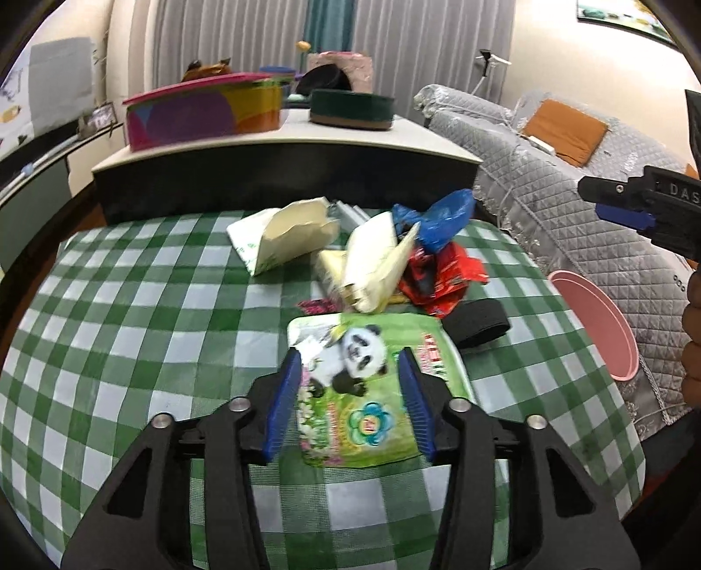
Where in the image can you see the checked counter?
(132, 307)

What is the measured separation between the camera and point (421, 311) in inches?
9.45

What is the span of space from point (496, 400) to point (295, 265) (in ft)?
0.729

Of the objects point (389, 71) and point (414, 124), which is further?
point (389, 71)

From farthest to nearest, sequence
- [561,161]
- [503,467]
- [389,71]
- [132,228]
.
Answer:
[389,71] → [561,161] → [132,228] → [503,467]

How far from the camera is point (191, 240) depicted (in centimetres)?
27.3

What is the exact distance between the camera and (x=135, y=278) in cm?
22.0

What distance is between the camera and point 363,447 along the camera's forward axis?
0.134m

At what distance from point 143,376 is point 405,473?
0.197 meters

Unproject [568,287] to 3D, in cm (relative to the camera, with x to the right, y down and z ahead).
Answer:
(43.5, 0.3, 41.0)

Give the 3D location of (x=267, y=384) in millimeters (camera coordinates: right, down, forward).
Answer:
(-30, 35, 90)

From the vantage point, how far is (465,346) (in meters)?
0.209

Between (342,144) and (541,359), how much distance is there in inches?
12.87

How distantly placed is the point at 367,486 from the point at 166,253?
0.298m

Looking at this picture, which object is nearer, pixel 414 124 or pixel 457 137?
pixel 414 124

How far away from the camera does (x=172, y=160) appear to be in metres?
0.266

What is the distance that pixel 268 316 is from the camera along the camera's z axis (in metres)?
0.215

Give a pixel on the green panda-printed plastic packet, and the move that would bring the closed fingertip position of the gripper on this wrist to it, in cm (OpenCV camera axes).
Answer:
(366, 386), offset (0.9, 2.3, 1.6)

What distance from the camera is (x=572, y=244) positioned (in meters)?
0.610
